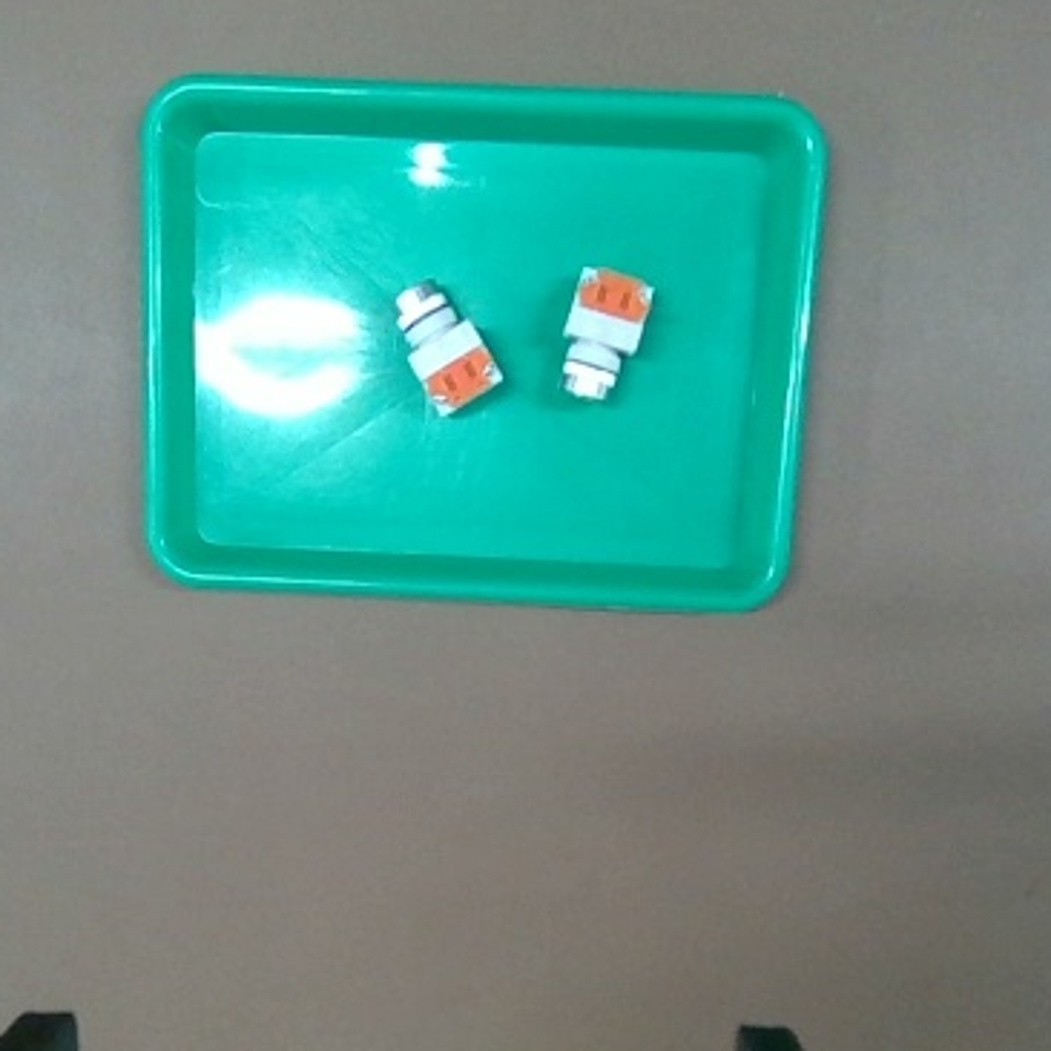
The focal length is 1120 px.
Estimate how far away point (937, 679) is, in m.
0.613
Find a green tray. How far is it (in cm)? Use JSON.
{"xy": [305, 199], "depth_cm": 57.4}
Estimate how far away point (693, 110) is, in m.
0.540
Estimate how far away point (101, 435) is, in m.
0.599
